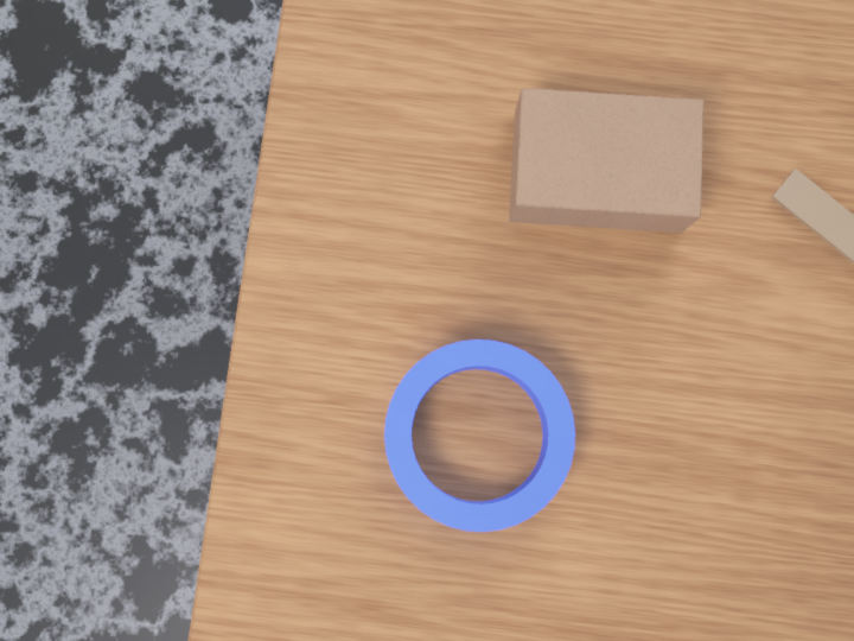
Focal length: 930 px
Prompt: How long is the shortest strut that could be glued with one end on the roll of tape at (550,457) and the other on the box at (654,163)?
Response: 7.5 cm

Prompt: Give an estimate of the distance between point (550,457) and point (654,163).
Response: 17.4 cm

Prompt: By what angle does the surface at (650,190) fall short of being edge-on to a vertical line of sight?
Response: 90 degrees

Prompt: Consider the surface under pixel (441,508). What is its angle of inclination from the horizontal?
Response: 0 degrees

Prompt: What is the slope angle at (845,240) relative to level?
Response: 0 degrees

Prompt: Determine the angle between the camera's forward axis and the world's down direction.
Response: 8 degrees

